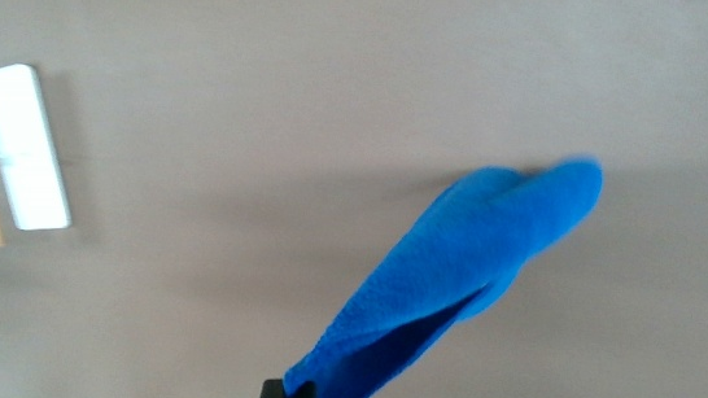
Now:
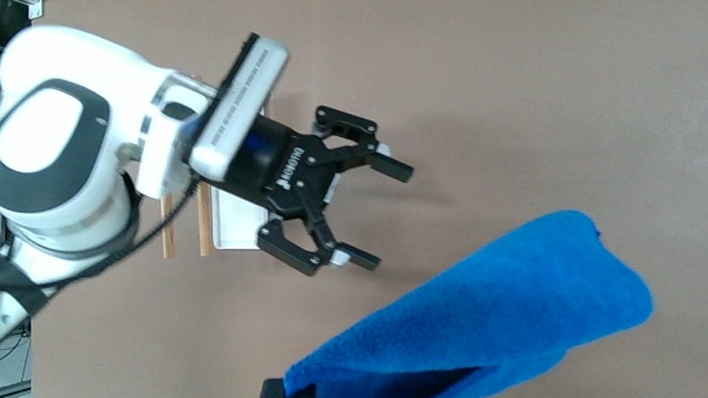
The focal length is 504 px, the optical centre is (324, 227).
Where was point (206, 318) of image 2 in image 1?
[28, 296]
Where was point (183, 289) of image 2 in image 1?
[0, 271]
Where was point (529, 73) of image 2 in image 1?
[259, 54]
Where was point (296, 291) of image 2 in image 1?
[101, 264]
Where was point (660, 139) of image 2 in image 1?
[362, 115]
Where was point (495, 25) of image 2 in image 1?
[226, 6]
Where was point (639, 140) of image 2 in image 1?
[348, 116]
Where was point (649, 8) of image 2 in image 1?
out of view
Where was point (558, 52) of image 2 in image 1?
[279, 34]
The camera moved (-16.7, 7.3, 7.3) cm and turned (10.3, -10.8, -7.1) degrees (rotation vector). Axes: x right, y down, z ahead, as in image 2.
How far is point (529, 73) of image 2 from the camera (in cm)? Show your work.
Same point in image 1: (259, 54)
Lens distortion: small
With the camera's turn undone = (259, 54) rotated by (-10.3, 10.8, 7.1) degrees = (371, 150)
Parallax in x = 371 − 529 = -158 px
Pixels from centre = 371 − 324 = 47 px
Depth = (focal length × move right − pixels from centre × move ahead) / parallax = (504 × (-16.7) − 47 × 7.3) / (-158) = (-8416.8 − 343.1) / (-158) = -8759.9 / (-158) = 55.4 cm
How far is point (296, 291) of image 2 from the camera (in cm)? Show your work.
Same point in image 1: (101, 264)
Lens distortion: small
With the camera's turn undone = (101, 264) rotated by (-10.3, 10.8, 7.1) degrees = (195, 331)
Parallax in x = 195 − 296 = -101 px
Pixels from centre = 195 − 324 = -129 px
Depth = (focal length × move right − pixels from centre × move ahead) / parallax = (504 × (-16.7) − (-129) × 7.3) / (-101) = (-8416.8 − (-941.7)) / (-101) = -7475.1 / (-101) = 74.0 cm
